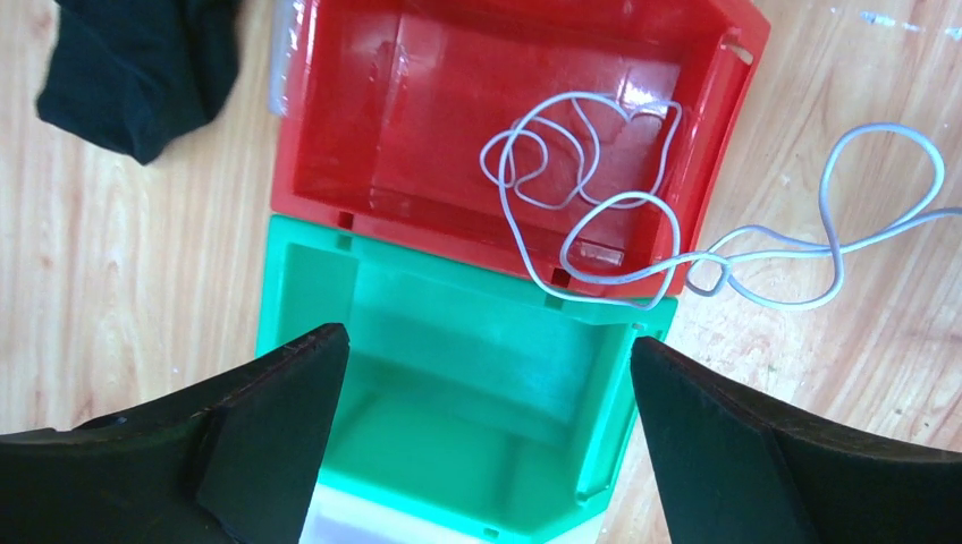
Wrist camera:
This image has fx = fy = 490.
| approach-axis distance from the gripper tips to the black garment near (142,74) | 13.1 centimetres |
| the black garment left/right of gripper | Left |
